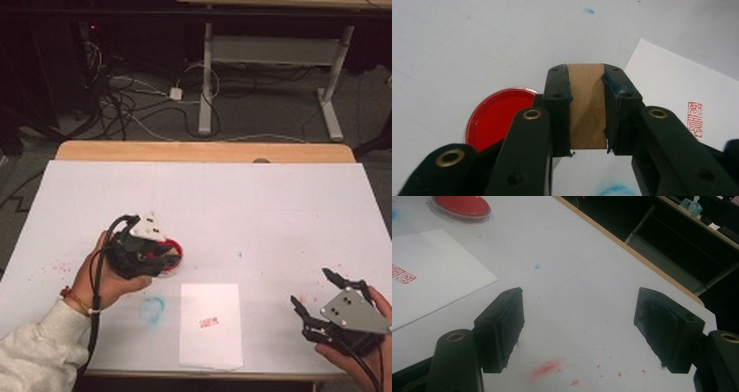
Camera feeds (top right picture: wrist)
**Is pixel (492, 72) in front of pixel (603, 153), as seen from the camera?
A. Yes
B. No**
B

**camera to pixel (587, 40) distance pls
A. 38.8 cm
B. 22.5 cm**
B

**Is the separation between pixel (632, 57) and the camera under 30 cm?
A. No
B. Yes**
B

**how far is pixel (705, 95) from pixel (586, 34) in real life
A. 13.3 cm
B. 7.5 cm**
A

**Is pixel (586, 34) or is pixel (705, 95) the farther one from the camera?
A. pixel (586, 34)
B. pixel (705, 95)**
A

**From where this photo was taken, how far away is pixel (646, 33)?
A. 11.6 cm
B. 22.5 cm**
B

**Now find how far pixel (632, 57) is from pixel (646, 33).
A. 3.5 cm
B. 2.2 cm**
A

